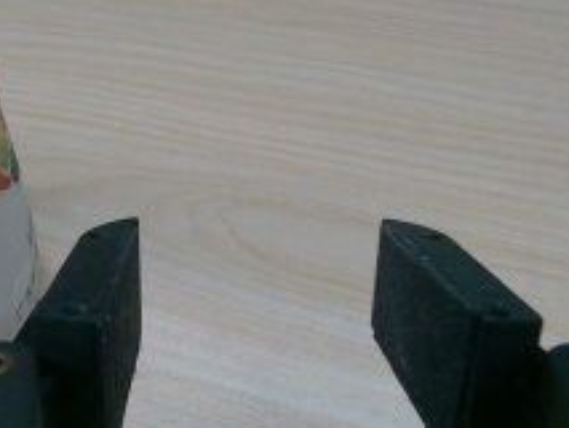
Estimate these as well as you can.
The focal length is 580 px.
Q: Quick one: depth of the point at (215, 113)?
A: 263 millimetres
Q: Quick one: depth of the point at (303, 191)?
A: 230 millimetres
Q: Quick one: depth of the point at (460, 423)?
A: 78 millimetres
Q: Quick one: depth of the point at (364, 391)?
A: 172 millimetres
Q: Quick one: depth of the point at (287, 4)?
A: 348 millimetres
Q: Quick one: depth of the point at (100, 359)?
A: 70 millimetres
